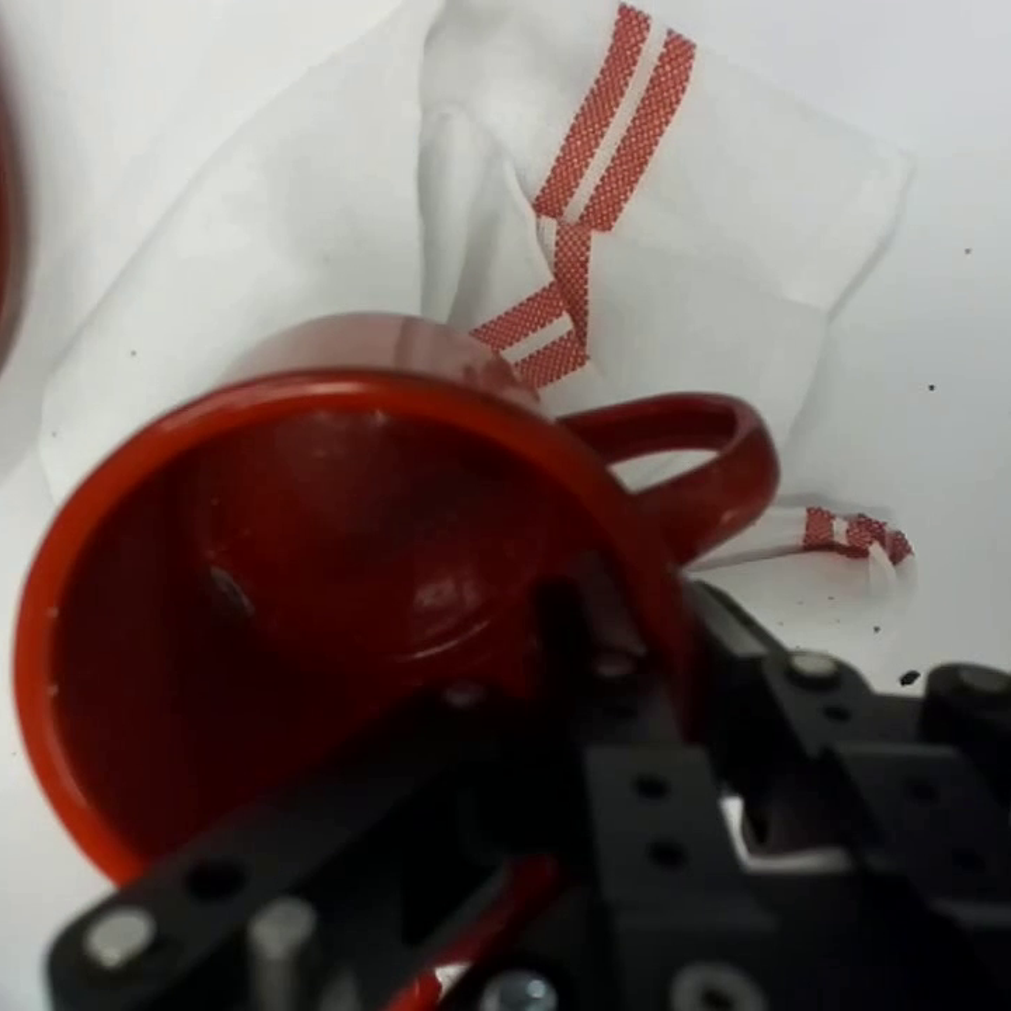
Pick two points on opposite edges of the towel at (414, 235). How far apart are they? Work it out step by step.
True size ≈ 21.1 cm
Edges: (132, 256), (901, 200)
Apparent size = √((901 − 132)² + (256 − 200)²) = 771 px
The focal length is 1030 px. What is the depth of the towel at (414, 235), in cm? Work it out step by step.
Distance = focal length × true size / apparent size = 1030 × 21.1 / 771 = 28.2 cm
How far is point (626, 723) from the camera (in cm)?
11.7
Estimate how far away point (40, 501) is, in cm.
36.0
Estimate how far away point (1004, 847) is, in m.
0.091
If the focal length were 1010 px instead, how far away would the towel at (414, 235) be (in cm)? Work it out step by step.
Distance = focal length × true size / apparent size = 1010 × 21.1 / 771 = 27.6 cm
